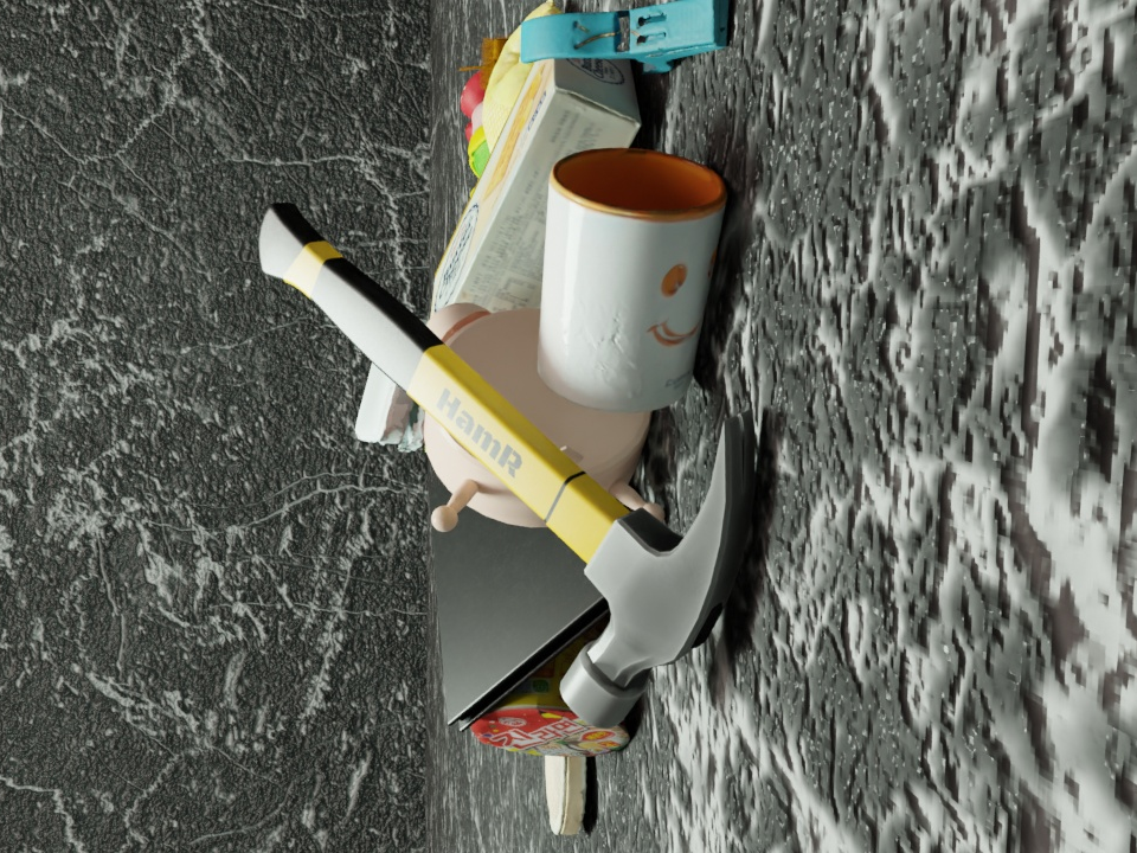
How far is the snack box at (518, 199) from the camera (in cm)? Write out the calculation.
Edges: (604, 60), (484, 306)
Actual span ≈ 17.7 cm
Span in pixels = sqrt((604 - 484)^2 + (306 - 60)^2) = 274 px
Focal length ≈ 1090 px
Depth = focal length * actual span / span in pixels = 1090 * 17.7 / 274 = 70.4 cm
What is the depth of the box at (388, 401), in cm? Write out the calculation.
Edges: (374, 364), (374, 443)
Actual span ≈ 6.3 cm
Span in pixels = 443 - 364 = 79 px
Depth = focal length * actual span / span in pixels = 1090 * 6.3 / 79 = 86.9 cm
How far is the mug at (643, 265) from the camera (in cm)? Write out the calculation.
Edges: (631, 148), (631, 413)
Actual span ≈ 12.9 cm
Span in pixels = 413 - 148 = 265 px
Depth = focal length * actual span / span in pixels = 1090 * 12.9 / 265 = 53.1 cm
